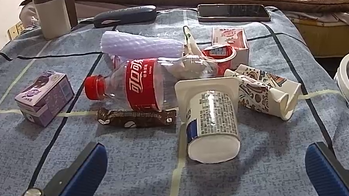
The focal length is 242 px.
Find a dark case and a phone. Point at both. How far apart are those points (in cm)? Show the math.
Dark case: at (126, 16), depth ≈ 49.9 cm
Phone: at (233, 12), depth ≈ 52.5 cm
Gap across the image ≈ 23.6 cm
Depth gap = 52.5 − 49.9 = 2.6 cm
Total distance = √(gap across the image² + depth gap²) = √(23.6² + 2.6²) = 23.7 cm
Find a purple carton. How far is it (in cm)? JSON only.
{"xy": [44, 97], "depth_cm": 24.9}
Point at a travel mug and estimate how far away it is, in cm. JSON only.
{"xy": [51, 7], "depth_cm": 43.0}
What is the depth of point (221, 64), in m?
0.29
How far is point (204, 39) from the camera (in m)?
0.42
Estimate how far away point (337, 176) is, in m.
0.08
